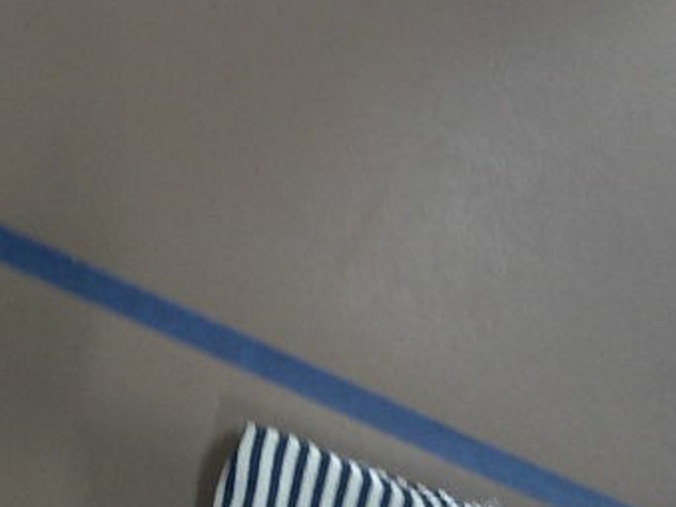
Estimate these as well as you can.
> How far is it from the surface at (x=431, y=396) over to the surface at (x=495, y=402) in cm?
2.2 centimeters
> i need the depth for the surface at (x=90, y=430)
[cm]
25.0 centimeters
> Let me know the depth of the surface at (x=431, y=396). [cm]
29.3 centimeters
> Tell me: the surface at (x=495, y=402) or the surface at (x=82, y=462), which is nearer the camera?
The surface at (x=82, y=462)
